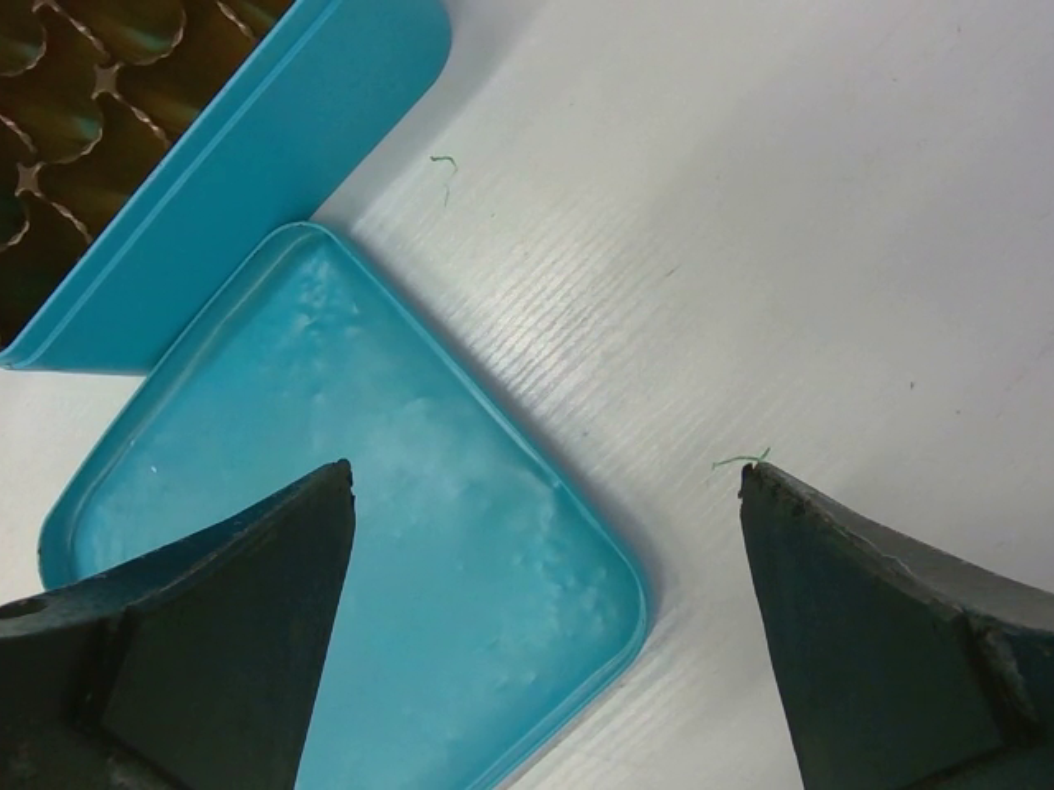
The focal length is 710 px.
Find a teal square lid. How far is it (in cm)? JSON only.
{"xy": [489, 632], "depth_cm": 22.4}
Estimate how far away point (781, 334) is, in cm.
20.1
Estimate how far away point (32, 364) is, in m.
0.22
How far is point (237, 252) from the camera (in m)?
0.24
